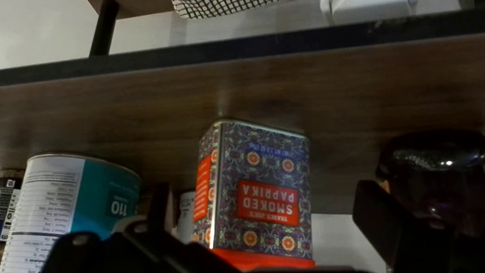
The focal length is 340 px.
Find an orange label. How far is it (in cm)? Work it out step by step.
Position in the image: (267, 202)
Edges: (265, 222), (271, 185)
Size in pixels = √((271 − 265)² + (222 − 185)²) = 37 px
Actual size ≈ 2.0 cm
Distance from the camera = focal length × actual size ÷ size in pixels = 340 × 2.0 ÷ 37 = 18.4 cm
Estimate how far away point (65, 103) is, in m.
0.195
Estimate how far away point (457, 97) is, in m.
0.159
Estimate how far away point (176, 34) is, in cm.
74.3
